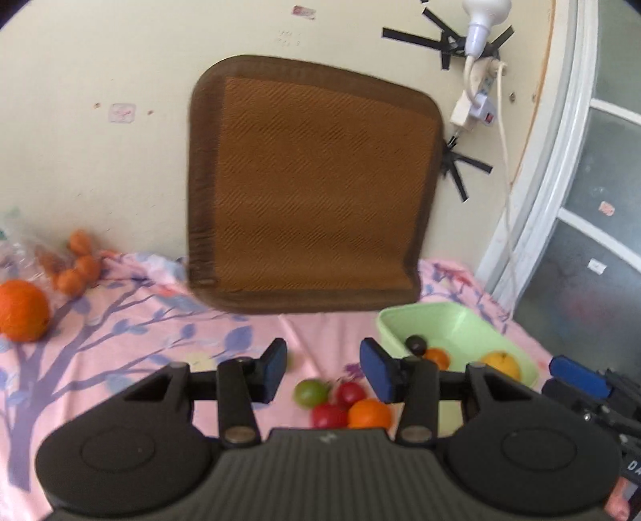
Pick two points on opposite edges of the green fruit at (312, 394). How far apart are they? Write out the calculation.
Actual size ≈ 3.0 cm
Edge pixels: (293, 394), (329, 394)
Apparent size = 329 - 293 = 36 px
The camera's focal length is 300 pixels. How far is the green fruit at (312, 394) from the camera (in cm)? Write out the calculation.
Depth = focal length * actual size / apparent size = 300 * 3.0 / 36 = 25.0 cm
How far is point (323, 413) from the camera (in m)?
0.220
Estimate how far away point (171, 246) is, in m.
0.379
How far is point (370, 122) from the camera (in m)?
0.375
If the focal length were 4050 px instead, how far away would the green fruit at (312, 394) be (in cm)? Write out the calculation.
Depth = focal length * actual size / apparent size = 4050 * 3.0 / 36 = 337.5 cm
